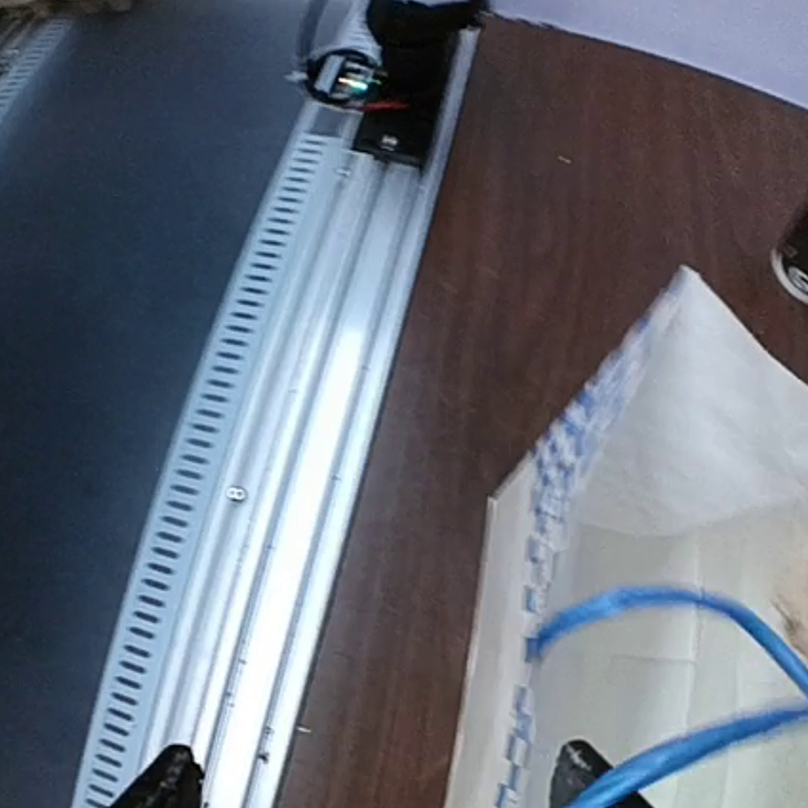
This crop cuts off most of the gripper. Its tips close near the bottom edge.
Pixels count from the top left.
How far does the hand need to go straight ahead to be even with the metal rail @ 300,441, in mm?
Roughly 328 mm

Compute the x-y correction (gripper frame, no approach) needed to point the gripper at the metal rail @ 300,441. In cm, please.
Left: 4.6 cm / down: 8.7 cm

